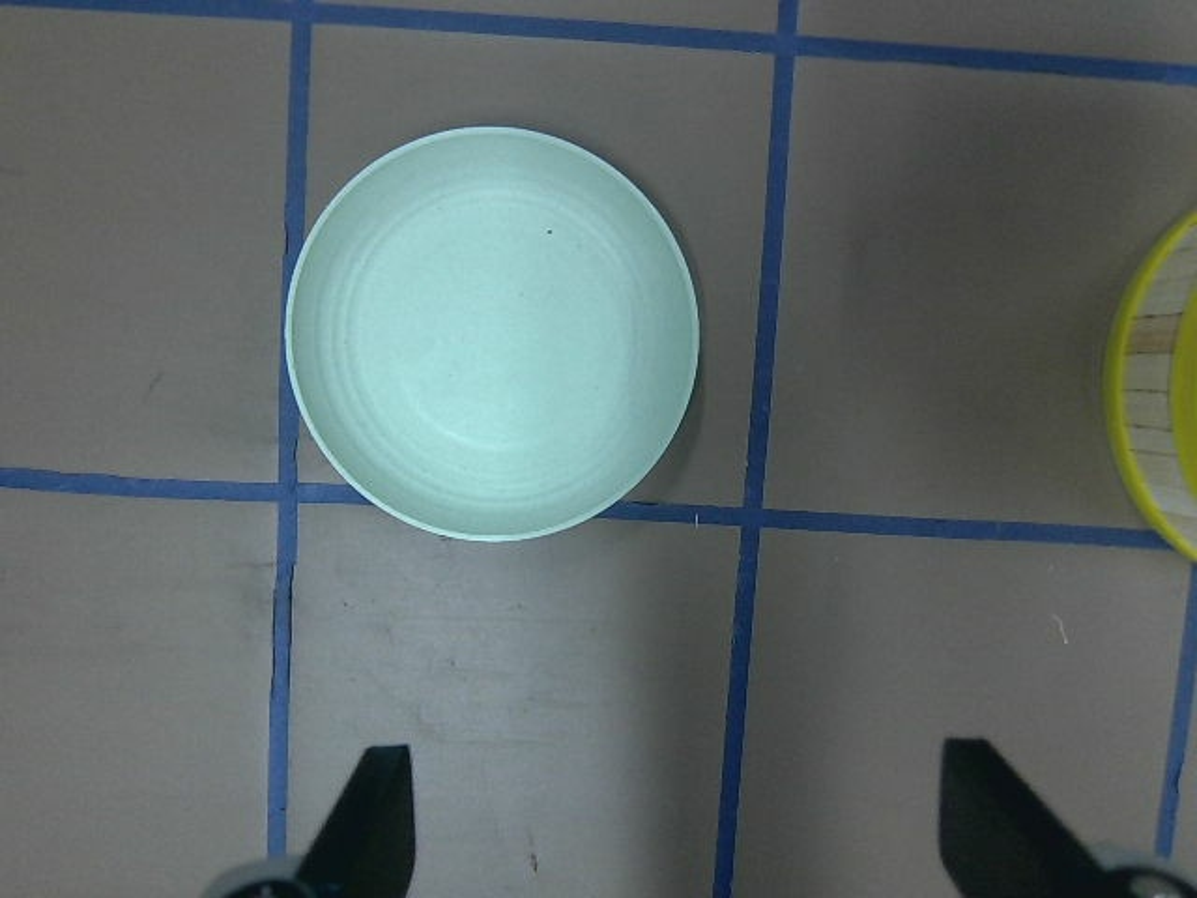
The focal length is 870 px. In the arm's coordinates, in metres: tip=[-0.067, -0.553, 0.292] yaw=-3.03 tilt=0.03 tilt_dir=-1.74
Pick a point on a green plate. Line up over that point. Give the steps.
Green plate: pixel (492, 332)
Spot straight below the gripper: (622, 519)
Gap right in the image ≈ -0.066 m
Gap up in the image ≈ 0.098 m
Image right, in the arm's axes = (cos(yaw), sin(yaw)) = (cos(-3.03), sin(-3.03)) = (-0.994, -0.111)
Image up, in the arm's axes = (-sin(yaw), cos(yaw)) = (0.111, -0.994)
Move = gap right × image right + gap up × image up = -0.066 × (-0.994, -0.111) + 0.098 × (0.111, -0.994) = (0.076, -0.090) m
Target = tip + move = (-0.067, -0.553) + (0.076, -0.090) = (0.009, -0.643) m
Distance to move = √(0.076² + (-0.090)²) = 0.118 m
Lined up already (within 0.02 m)? 0.118 ≥ 0.02, so no
